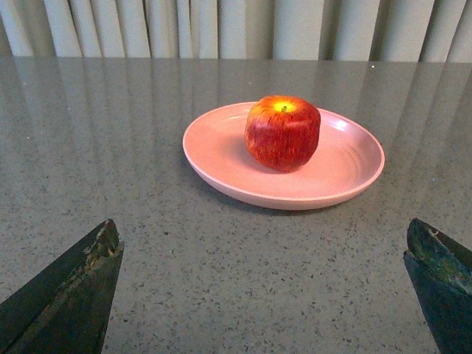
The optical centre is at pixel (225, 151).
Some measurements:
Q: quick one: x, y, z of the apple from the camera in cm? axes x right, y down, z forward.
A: [4.9, -2.1, 29.8]
